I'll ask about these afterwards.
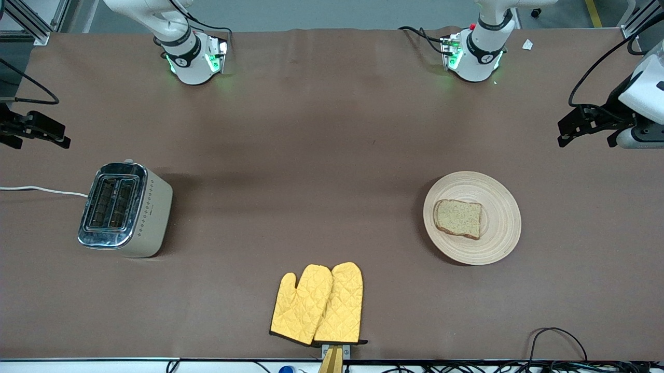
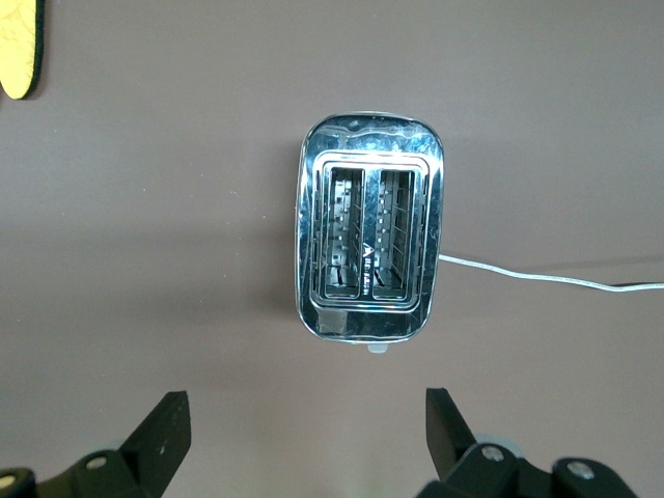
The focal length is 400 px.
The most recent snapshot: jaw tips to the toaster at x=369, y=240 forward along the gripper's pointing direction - 0.268 meters
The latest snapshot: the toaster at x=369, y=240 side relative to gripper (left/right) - right
